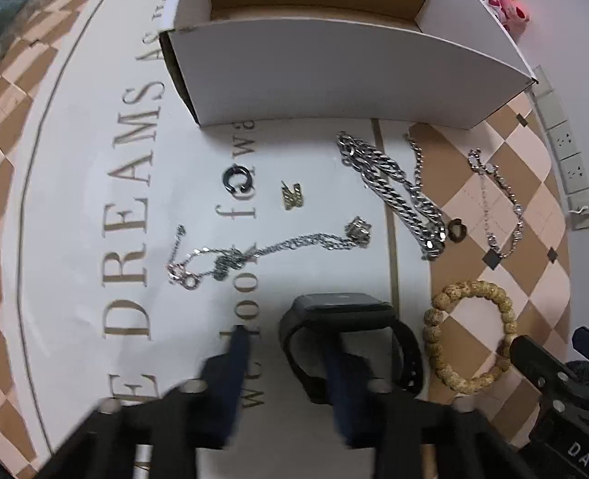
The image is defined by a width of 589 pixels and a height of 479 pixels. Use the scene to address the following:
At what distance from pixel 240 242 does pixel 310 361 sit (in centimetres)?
6.7

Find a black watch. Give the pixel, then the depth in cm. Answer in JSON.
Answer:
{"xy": [341, 313], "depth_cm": 10.6}

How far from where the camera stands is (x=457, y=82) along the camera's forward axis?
0.369ft

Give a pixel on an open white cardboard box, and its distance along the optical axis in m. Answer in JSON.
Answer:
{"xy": [341, 65], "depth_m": 0.107}

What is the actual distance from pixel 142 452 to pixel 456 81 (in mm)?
261

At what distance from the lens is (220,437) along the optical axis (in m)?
0.060

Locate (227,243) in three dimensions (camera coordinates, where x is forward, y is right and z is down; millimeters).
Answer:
(132, -32, 2)

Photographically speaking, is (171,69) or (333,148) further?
(333,148)

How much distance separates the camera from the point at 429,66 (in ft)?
0.338

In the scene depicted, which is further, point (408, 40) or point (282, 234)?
point (282, 234)

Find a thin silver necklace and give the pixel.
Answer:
[263, 250]

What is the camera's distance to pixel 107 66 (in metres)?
0.140

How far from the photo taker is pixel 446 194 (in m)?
0.151

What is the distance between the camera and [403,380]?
126mm

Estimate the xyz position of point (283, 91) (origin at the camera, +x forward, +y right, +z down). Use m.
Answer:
(0.124, -0.005, -0.072)

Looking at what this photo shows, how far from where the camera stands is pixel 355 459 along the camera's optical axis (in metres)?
0.121

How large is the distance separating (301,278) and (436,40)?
0.416ft

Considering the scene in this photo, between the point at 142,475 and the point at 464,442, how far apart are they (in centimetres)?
16.8

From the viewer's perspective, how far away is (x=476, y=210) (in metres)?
0.153

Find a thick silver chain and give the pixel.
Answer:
[391,190]
